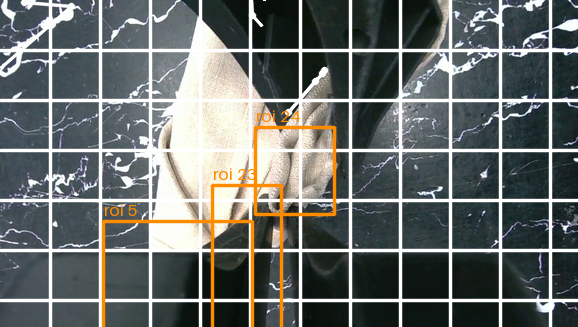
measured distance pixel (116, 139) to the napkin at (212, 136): 8 centimetres
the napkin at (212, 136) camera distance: 19 centimetres
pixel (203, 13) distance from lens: 10 centimetres
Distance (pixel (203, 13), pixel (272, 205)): 8 centimetres
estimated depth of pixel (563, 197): 18 centimetres
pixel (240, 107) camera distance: 19 centimetres
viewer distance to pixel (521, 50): 18 centimetres
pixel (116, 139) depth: 22 centimetres
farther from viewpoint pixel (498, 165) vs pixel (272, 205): pixel (498, 165)
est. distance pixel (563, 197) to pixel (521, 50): 10 centimetres
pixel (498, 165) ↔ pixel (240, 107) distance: 17 centimetres
